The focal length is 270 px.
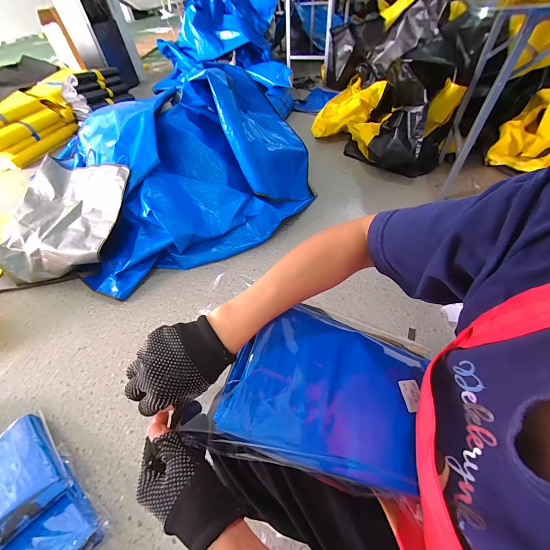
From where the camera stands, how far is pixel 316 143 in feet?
6.279

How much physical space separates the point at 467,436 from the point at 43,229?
4.575ft

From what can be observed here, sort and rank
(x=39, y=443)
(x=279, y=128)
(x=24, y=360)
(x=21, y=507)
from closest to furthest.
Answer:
(x=21, y=507)
(x=39, y=443)
(x=24, y=360)
(x=279, y=128)

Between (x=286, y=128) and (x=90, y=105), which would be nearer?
(x=286, y=128)

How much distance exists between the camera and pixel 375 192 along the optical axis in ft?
4.851

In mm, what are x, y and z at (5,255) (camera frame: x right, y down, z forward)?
(-1134, -81, 1131)

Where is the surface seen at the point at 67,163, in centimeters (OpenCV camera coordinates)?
(-114.3, -61.2, 148.1)

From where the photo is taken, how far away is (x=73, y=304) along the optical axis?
110.8cm

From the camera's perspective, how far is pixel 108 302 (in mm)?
1093

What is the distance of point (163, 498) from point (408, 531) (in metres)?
0.288

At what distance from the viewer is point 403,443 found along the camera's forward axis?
0.329 metres

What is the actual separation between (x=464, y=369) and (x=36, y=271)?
145.7cm

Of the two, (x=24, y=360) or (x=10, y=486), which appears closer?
(x=10, y=486)

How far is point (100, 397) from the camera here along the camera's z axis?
0.857 meters

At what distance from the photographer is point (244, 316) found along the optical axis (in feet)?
0.966

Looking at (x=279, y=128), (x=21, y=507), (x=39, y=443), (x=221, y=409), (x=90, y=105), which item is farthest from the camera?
(x=90, y=105)

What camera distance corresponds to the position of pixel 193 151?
1178 mm

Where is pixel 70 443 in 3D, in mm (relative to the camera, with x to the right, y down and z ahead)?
(-592, 487, 777)

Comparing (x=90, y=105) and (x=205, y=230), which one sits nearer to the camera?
(x=205, y=230)

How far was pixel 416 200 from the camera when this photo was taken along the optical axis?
147.9cm

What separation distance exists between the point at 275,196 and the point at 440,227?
3.741 feet

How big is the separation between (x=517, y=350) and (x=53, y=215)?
1.596 meters

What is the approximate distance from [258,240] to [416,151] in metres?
0.917
